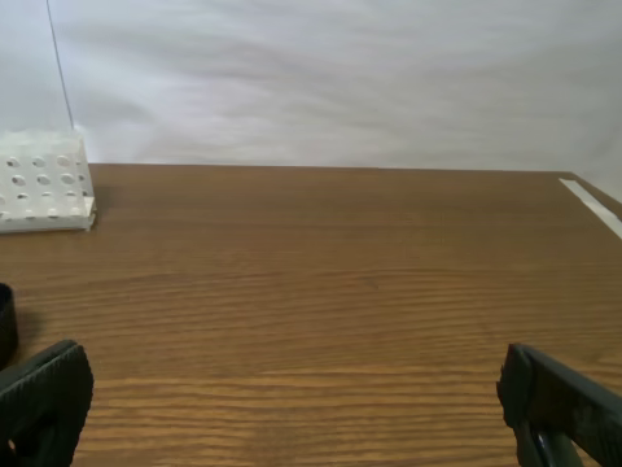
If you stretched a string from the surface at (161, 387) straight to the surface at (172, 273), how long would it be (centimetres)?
13.1 cm
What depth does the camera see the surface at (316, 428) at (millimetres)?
270 mm
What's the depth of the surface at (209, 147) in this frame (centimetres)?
60.5 cm
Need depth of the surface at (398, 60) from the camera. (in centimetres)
58.1 cm
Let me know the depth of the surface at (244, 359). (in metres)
0.313 m
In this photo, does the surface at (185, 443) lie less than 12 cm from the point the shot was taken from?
No
